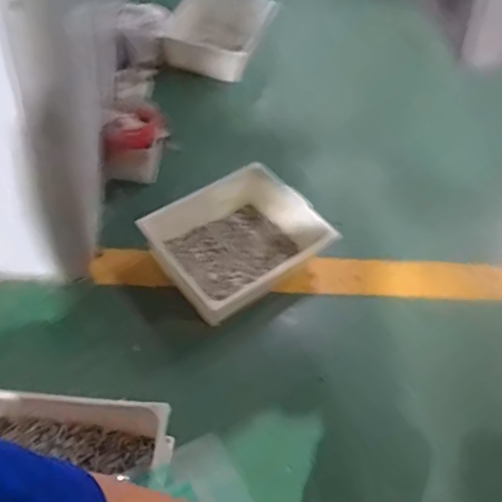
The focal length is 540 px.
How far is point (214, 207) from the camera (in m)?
1.187
